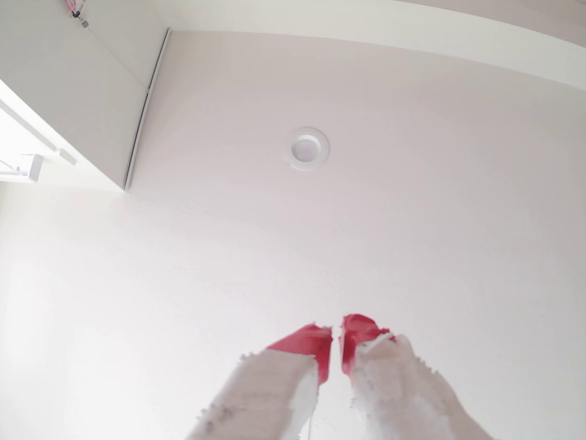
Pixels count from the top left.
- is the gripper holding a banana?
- no, there's no banana in the gripper.
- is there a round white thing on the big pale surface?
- yes, there is
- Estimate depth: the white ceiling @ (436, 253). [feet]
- That's 4.3 feet.
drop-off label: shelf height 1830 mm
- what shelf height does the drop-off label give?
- the label gives a shelf height of 1830 mm.
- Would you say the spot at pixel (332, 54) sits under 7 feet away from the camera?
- Yes.
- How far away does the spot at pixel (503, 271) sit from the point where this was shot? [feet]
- Roughly 4.2 feet from the viewpoint.
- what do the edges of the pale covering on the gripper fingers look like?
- they look rough and jagged, kind of like torn tape.
